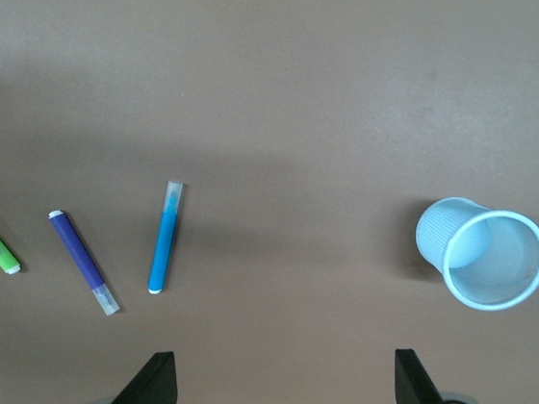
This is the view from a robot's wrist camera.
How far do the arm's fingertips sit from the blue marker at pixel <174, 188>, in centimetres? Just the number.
29.5

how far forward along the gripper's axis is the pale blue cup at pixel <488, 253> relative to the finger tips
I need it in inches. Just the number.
9.2

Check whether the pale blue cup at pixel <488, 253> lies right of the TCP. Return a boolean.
true

